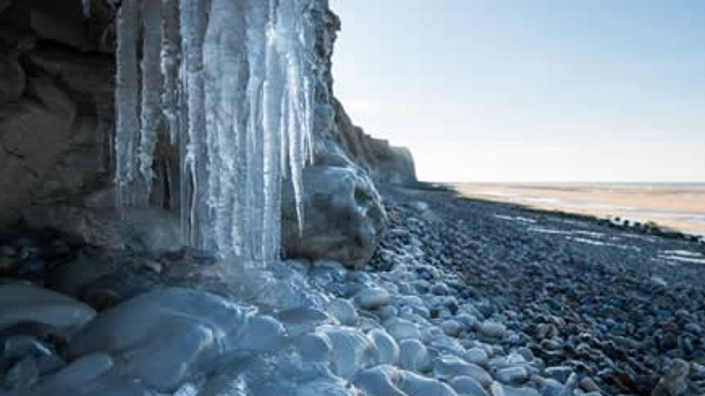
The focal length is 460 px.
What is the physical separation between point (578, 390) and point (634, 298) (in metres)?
2.97

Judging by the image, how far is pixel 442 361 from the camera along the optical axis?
2.85 meters

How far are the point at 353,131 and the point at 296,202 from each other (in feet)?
78.8

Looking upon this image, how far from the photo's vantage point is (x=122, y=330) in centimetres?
219

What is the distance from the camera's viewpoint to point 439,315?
12.3 ft

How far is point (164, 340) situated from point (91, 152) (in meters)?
1.64

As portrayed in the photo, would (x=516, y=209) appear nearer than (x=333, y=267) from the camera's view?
No

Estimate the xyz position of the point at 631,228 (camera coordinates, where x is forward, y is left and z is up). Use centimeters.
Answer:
(1481, -980, -109)

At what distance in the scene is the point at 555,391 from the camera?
269cm

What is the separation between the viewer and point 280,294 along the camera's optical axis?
10.3 ft

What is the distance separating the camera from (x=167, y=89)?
311cm

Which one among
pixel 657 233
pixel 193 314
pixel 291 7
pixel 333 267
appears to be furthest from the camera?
pixel 657 233

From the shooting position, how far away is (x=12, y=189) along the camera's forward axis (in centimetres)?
285

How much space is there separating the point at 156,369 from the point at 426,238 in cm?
517

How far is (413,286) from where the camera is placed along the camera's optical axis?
4.29 m

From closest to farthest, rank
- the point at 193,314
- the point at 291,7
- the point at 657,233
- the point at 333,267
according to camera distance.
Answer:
the point at 193,314 → the point at 291,7 → the point at 333,267 → the point at 657,233

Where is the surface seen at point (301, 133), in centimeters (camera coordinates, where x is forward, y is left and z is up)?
(388, 39, 53)

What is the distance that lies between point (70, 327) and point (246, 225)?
161cm

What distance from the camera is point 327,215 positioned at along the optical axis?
454 cm

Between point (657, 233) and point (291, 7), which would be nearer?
point (291, 7)

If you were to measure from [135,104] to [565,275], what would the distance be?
5.40 meters

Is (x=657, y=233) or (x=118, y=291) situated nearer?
(x=118, y=291)

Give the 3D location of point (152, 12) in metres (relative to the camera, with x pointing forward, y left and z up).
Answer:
(2.76, 1.09, 1.04)
